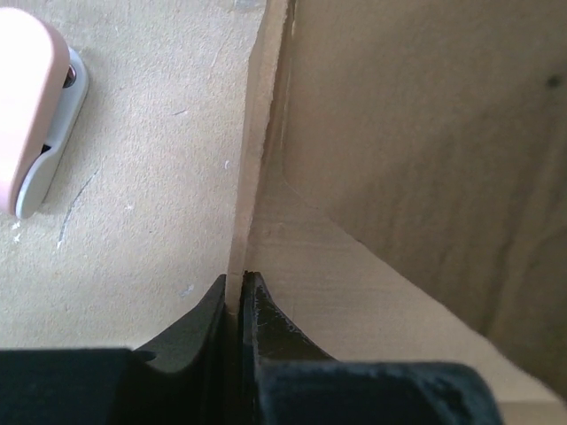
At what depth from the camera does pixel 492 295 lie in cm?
20.6

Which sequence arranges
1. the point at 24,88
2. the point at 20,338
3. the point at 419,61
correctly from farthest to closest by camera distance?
the point at 419,61 → the point at 20,338 → the point at 24,88

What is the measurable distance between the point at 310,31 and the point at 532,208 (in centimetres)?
14.6

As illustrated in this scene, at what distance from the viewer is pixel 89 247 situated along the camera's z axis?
154mm

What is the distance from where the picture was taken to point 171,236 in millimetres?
164

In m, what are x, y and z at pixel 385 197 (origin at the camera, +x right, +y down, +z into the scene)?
(0.049, -0.007, 0.188)

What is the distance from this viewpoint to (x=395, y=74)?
18.4cm

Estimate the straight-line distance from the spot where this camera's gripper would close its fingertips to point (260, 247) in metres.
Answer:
0.027

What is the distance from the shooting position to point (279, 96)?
172 millimetres

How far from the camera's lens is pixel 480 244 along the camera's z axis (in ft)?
0.662

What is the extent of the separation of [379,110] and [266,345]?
0.454 feet

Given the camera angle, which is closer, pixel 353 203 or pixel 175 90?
pixel 175 90

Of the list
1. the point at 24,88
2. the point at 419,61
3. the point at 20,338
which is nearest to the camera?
the point at 24,88

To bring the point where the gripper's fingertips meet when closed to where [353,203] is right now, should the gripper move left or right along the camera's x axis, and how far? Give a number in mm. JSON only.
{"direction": "right", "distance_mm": 49}

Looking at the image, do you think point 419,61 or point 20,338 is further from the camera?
point 419,61

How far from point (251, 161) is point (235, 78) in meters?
0.037

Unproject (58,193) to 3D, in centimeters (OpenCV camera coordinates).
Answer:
(-9.1, -0.8, 14.8)

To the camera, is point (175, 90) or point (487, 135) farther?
point (487, 135)

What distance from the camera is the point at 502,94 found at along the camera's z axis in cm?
19.7

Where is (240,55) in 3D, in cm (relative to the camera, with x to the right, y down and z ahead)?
(-1.9, -6.9, 16.7)

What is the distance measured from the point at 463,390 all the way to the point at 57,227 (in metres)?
0.159

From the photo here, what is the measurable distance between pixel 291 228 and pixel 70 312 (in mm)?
101

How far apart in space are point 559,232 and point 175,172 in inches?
7.90

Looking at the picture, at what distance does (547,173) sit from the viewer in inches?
8.12

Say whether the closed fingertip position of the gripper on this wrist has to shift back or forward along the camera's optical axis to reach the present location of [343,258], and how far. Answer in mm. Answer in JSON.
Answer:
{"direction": "forward", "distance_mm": 36}

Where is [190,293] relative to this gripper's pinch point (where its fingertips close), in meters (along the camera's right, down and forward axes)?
(-0.025, 0.011, 0.022)

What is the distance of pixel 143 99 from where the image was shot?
15.6 cm
